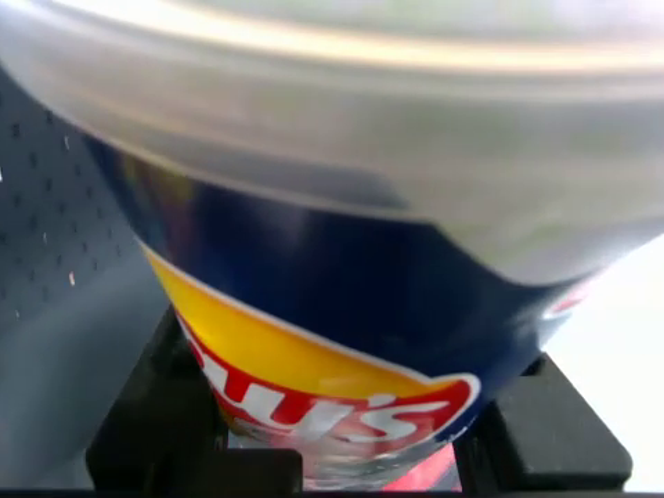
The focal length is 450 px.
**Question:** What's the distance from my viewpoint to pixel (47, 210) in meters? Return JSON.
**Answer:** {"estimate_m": 0.364}

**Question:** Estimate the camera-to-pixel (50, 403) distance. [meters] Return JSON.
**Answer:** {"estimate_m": 0.335}

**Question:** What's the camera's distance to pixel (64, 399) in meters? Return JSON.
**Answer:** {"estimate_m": 0.337}

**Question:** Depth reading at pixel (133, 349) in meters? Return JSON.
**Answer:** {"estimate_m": 0.368}

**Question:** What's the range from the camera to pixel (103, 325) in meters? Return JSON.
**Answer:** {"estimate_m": 0.384}

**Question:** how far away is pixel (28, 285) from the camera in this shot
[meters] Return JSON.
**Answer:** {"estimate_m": 0.379}

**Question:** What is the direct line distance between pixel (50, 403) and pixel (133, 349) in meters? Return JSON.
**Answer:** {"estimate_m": 0.073}

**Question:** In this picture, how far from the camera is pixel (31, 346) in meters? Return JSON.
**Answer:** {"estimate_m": 0.371}

